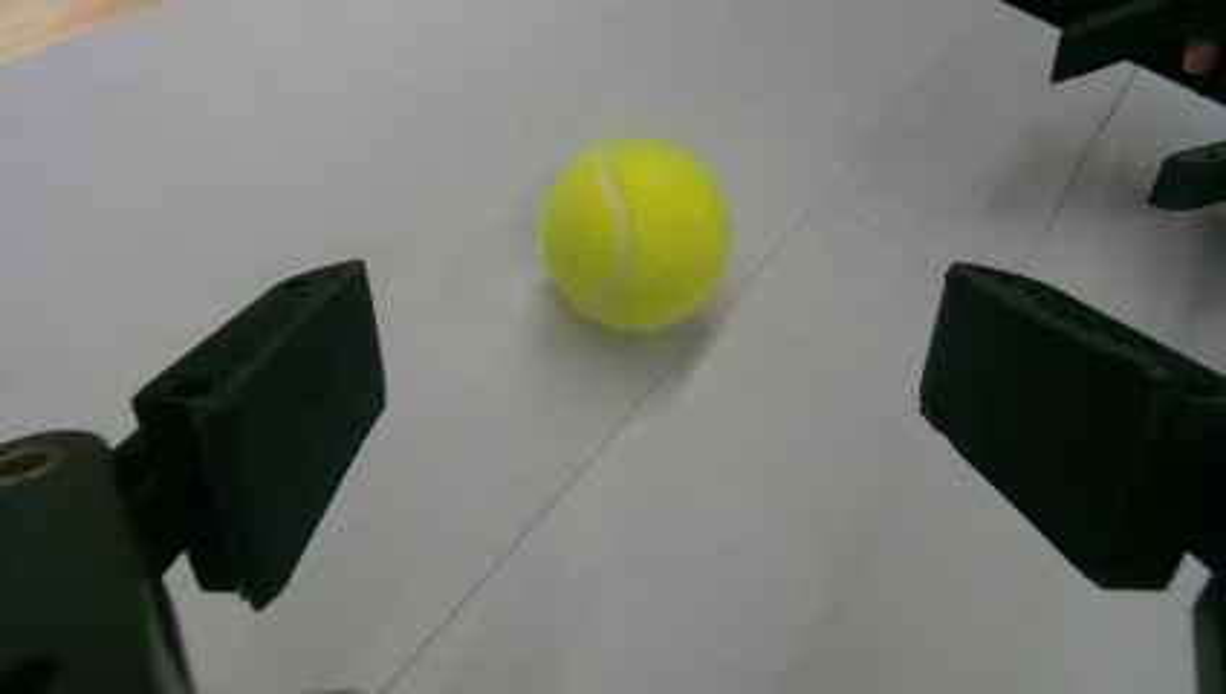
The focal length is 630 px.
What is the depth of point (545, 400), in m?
0.22
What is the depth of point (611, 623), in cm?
18.8
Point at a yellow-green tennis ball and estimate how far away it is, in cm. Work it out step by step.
Position in the image: (637, 235)
Edges: (542, 234), (730, 234)
Apparent size = 730 − 542 = 188 px
Actual size ≈ 6.2 cm
Depth = focal length × actual size ÷ apparent size = 630 × 6.2 ÷ 188 = 20.8 cm
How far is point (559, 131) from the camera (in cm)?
29.0
